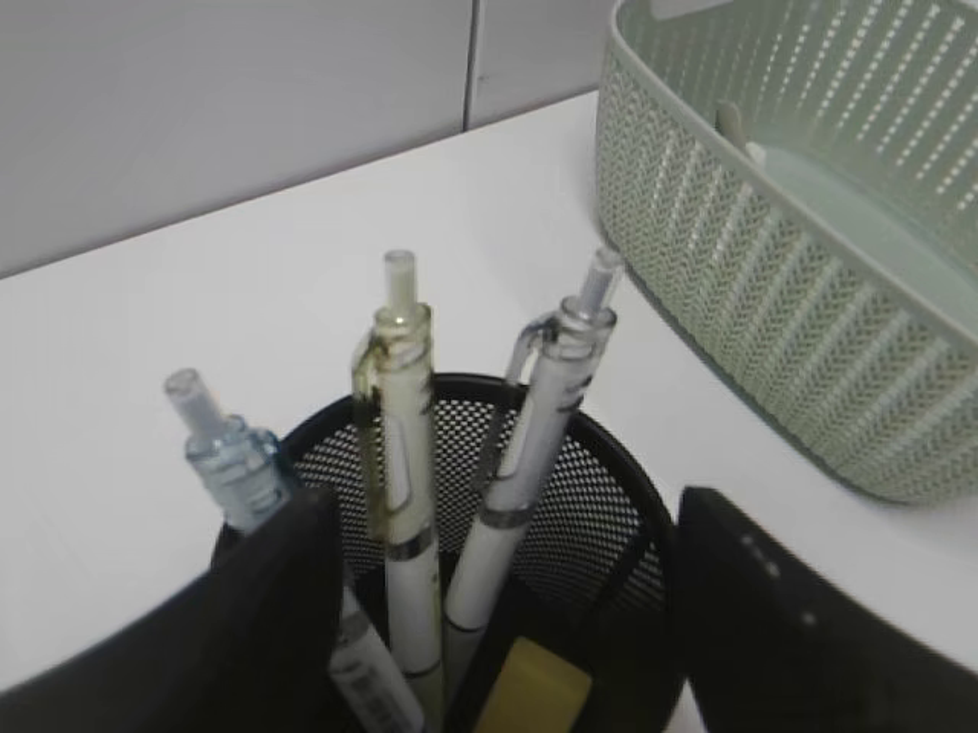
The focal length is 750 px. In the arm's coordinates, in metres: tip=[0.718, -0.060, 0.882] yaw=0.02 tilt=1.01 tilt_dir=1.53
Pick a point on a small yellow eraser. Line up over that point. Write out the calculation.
Small yellow eraser: pixel (541, 675)
Spot straight below the gripper: (475, 660)
Offset right in the image ~ 0.016 m
Offset up in the image ~ 0.000 m
Image right, in the arm's axes = (cos(yaw), sin(yaw)) = (cos(0.02), sin(0.02)) = (1.000, 0.020)
Image up, in the arm's axes = (-sin(yaw), cos(yaw)) = (-0.020, 1.000)
Move = offset right * image right + offset up * image up = 0.016 * (1.000, 0.020) + 0.000 * (-0.020, 1.000) = (0.016, 0.000) m
New position = tip + move = (0.718, -0.060) + (0.016, 0.000) = (0.734, -0.060) m
Length of the move = sqrt(0.016**2 + 0.000**2) = 0.016 m
Lined up before the move (within 0.02 m)? 0.016 < 0.02, so yes
